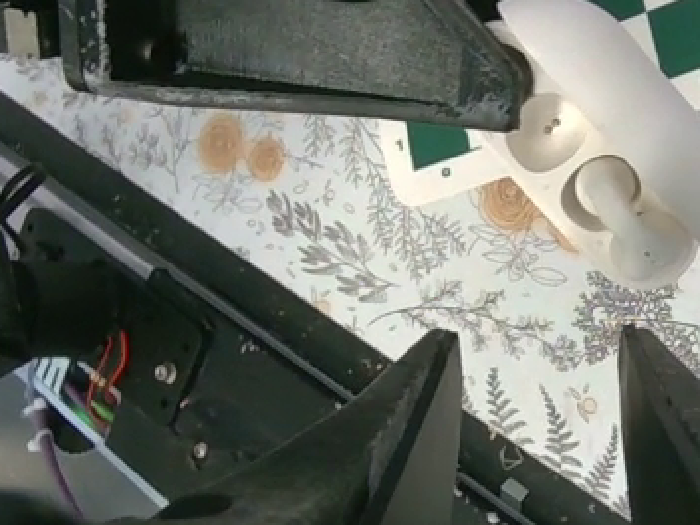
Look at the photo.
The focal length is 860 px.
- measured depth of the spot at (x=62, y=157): 67.7 centimeters.
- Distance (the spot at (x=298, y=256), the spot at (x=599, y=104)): 39.2 centimeters.
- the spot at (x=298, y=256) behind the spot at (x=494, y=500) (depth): 8.3 centimeters.
